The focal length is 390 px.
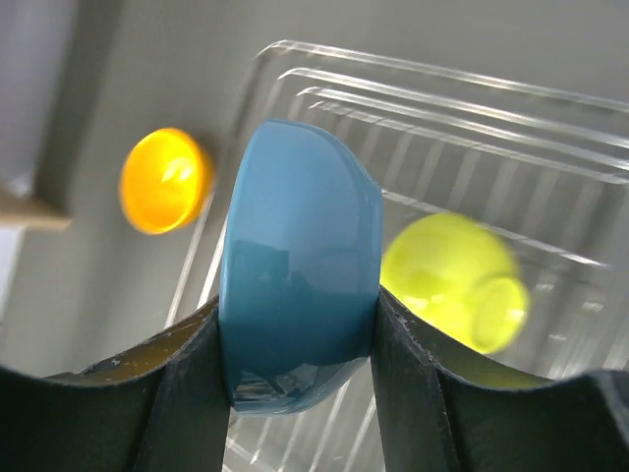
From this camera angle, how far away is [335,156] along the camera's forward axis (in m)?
0.121

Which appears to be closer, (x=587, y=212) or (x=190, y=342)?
(x=190, y=342)

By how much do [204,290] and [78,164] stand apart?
298 millimetres

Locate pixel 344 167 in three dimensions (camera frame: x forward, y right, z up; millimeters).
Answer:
(120, 9, 22)

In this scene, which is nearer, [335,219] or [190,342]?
[190,342]

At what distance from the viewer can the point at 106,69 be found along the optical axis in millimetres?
548

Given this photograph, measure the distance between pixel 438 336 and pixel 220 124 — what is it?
0.426 meters

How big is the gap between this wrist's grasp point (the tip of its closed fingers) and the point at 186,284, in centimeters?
36.0

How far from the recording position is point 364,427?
0.371m

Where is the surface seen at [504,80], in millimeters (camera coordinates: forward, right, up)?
(335, 167, 140)

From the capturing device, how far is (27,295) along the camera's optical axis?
60.6 cm

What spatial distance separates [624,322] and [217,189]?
16.15 inches

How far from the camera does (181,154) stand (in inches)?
17.43

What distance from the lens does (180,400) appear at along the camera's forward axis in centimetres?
7.7

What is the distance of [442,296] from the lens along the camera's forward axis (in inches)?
9.72

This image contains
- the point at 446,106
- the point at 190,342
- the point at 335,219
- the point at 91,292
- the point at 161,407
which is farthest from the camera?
the point at 91,292

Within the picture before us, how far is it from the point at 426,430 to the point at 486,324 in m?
0.197

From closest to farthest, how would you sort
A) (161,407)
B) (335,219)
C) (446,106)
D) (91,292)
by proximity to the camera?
(161,407) < (335,219) < (446,106) < (91,292)

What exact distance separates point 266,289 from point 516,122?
0.313m

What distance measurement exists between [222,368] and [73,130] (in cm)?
60.6

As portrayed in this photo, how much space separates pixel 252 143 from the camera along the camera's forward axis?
0.379 ft

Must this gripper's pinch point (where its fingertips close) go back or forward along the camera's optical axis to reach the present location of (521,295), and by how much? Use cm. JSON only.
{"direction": "forward", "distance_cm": 10.3}

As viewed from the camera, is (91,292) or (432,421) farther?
(91,292)

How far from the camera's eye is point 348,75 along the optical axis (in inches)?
15.56

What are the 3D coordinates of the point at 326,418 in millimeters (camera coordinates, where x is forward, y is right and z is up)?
(388, 12, -181)

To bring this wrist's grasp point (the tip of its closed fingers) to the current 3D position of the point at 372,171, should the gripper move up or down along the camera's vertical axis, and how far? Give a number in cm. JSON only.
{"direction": "up", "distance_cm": 8.7}

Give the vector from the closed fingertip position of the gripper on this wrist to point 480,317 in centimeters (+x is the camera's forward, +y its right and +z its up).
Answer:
(9.4, 10.9, -2.9)
